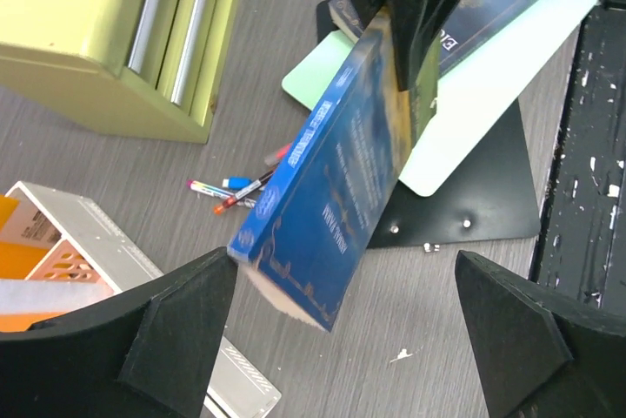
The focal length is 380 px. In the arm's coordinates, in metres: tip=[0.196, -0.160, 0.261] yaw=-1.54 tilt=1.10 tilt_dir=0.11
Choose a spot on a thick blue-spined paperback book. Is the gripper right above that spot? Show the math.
Thick blue-spined paperback book: pixel (301, 239)
Spot straight below the gripper: (385, 279)
Error right in the image ≈ -0.022 m
Error up in the image ≈ 0.009 m
Image right, in the arm's axes = (cos(yaw), sin(yaw)) = (cos(-1.54), sin(-1.54)) = (0.031, -1.000)
Image up, in the arm's axes = (-sin(yaw), cos(yaw)) = (1.000, 0.031)
Move = error right · image right + error up · image up = -0.022 · (0.031, -1.000) + 0.009 · (1.000, 0.031) = (0.008, 0.022) m
Target = tip + move = (0.196, -0.160) + (0.008, 0.022) = (0.204, -0.138) m
Length of the move = √(0.008² + 0.022²) = 0.023 m
Lined up (within 0.02 m)? 0.023 ≥ 0.02, so no
